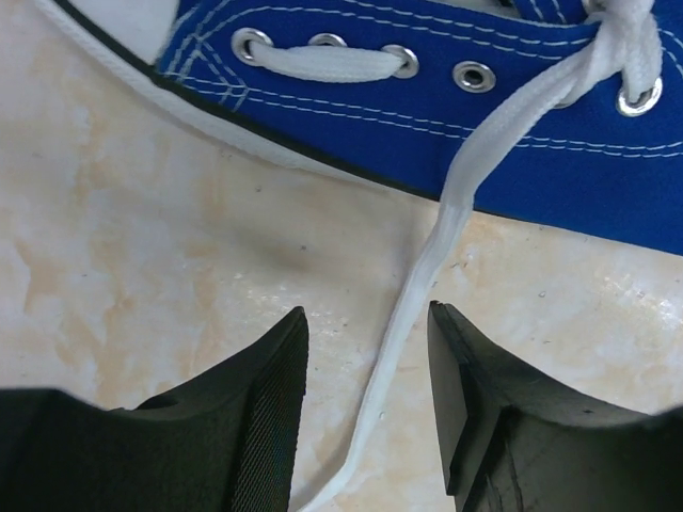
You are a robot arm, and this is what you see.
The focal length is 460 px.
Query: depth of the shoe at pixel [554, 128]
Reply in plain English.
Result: Along the camera's viewing axis, the shoe at pixel [554, 128] is 10.1 cm out.
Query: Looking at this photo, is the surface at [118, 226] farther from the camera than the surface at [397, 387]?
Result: no
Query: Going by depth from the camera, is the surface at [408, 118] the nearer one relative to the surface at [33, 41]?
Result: yes
